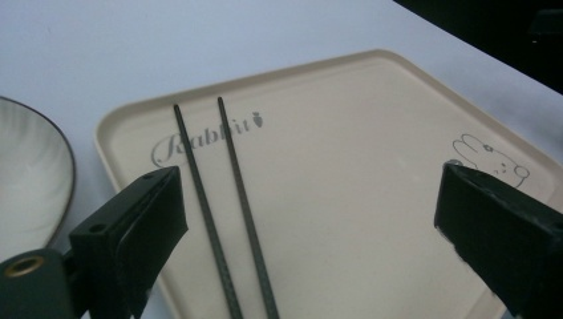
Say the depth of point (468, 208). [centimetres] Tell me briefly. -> From the viewpoint of this photo, point (468, 208) is 8.1 cm away.
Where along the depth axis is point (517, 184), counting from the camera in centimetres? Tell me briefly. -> The depth of point (517, 184) is 27.8 cm.
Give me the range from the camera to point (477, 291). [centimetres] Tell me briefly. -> The depth of point (477, 291) is 19.5 cm.
